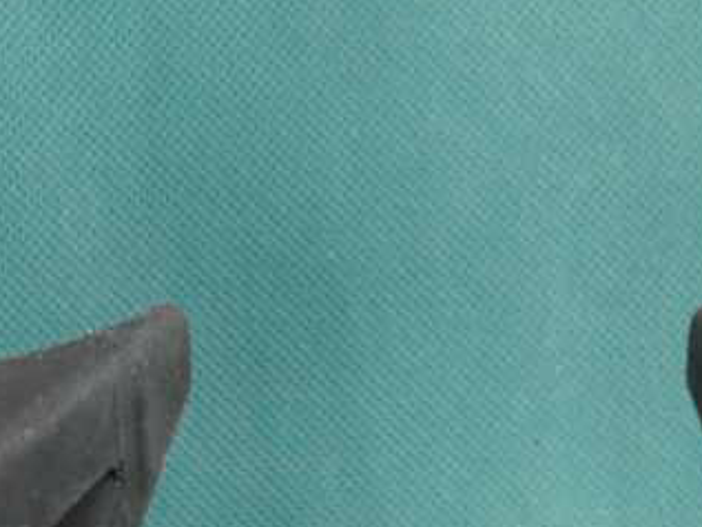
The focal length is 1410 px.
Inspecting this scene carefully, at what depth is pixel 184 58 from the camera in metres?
0.217

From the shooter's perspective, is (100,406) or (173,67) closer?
(100,406)

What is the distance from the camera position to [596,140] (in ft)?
0.715

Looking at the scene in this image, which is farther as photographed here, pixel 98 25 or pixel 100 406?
pixel 98 25

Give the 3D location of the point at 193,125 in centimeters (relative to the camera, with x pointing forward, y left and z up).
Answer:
(21.7, 2.4, 2.1)

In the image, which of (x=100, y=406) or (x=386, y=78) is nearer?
(x=100, y=406)

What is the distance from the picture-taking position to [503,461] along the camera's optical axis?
0.215m

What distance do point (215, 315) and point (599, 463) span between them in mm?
63

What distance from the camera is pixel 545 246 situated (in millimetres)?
217

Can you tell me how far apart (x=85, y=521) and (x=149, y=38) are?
96mm

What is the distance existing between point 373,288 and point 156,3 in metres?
0.055

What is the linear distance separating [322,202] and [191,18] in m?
0.035

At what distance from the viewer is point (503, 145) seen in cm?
21.8

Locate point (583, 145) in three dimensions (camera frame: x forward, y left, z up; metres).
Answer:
(0.218, -0.036, 0.018)

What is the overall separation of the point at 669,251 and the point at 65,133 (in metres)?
0.095

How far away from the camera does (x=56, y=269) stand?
0.705ft

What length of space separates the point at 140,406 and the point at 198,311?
6.5cm

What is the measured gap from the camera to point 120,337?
0.150 metres

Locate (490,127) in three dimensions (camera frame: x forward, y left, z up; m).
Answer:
(0.218, -0.022, 0.021)

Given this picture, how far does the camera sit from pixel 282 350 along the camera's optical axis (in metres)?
0.215

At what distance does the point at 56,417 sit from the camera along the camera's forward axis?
129 mm
